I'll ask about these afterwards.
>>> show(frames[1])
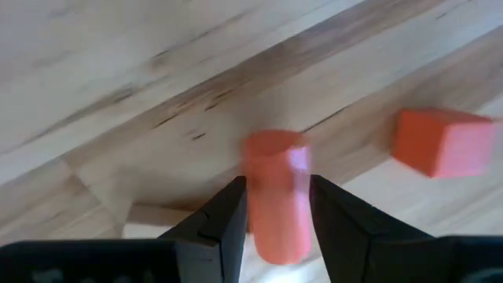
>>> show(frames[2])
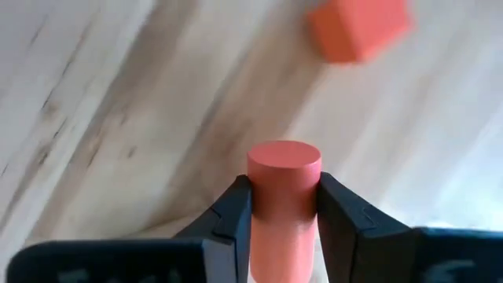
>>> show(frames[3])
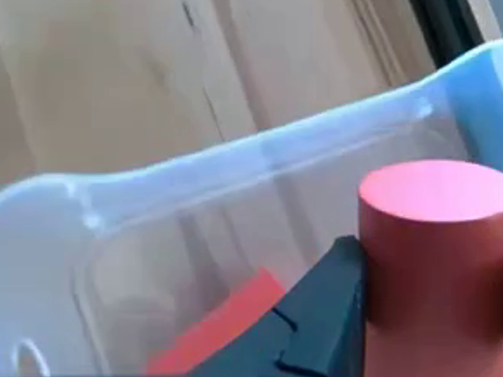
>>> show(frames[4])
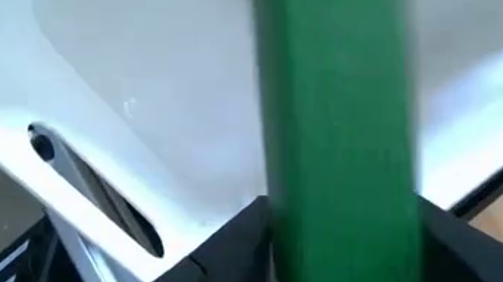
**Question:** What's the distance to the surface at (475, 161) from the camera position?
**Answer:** 166 millimetres.

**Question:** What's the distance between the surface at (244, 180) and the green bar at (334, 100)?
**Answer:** 149 millimetres.

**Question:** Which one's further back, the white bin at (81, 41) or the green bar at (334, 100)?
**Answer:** The white bin.

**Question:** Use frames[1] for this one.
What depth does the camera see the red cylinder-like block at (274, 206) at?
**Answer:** 116 millimetres.

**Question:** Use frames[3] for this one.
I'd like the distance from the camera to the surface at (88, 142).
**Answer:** 256 millimetres.

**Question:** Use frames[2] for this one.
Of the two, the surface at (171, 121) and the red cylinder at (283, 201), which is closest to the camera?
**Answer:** The red cylinder at (283, 201).

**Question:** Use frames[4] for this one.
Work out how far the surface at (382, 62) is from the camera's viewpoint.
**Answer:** 75 millimetres.

